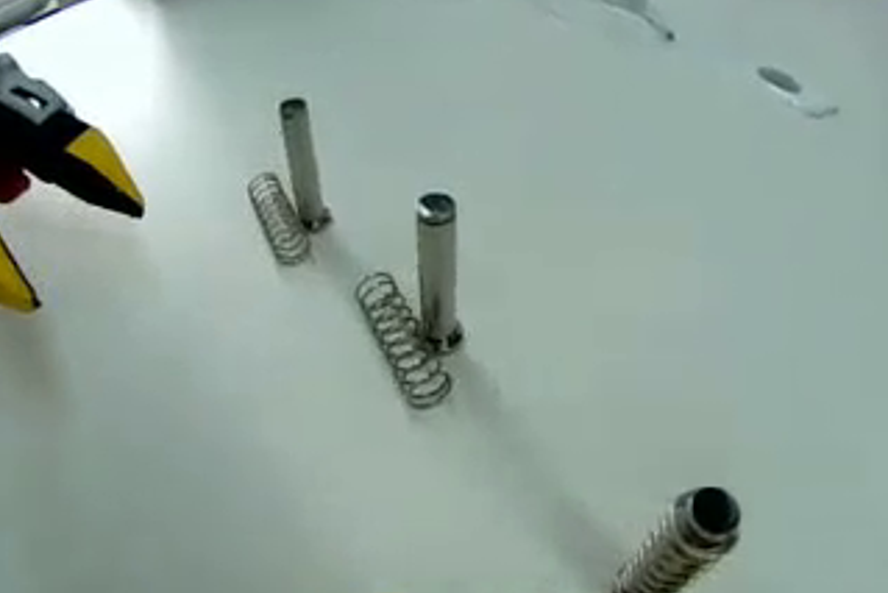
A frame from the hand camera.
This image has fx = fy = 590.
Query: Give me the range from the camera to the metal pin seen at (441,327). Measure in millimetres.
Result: 192 mm
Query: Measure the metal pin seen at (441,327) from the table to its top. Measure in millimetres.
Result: 57 mm
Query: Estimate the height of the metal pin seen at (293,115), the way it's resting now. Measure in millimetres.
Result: 57 mm
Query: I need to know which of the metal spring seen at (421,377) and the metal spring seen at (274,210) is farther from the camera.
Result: The metal spring seen at (274,210)
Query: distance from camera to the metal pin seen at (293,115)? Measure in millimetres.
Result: 201 mm
